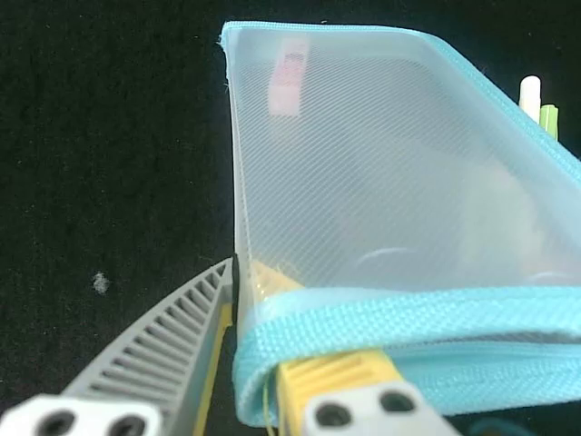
(1) Tell me if the spot at pixel (x=75, y=355) is beyond 10 cm from the camera. Answer yes or no.
Solution: yes
(2) Let me know the depth of the spot at pixel (x=153, y=231). In cm, please.
Solution: 24.5 cm
(3) dist the spot at pixel (x=153, y=231) to the spot at pixel (x=562, y=86)? In cm, please.
Solution: 27.9 cm
(4) How far does the camera sit from the spot at pixel (x=315, y=55)? In cm, please.
Solution: 26.1 cm
(5) The spot at pixel (x=354, y=65) — depth? In cm, please.
Solution: 26.0 cm
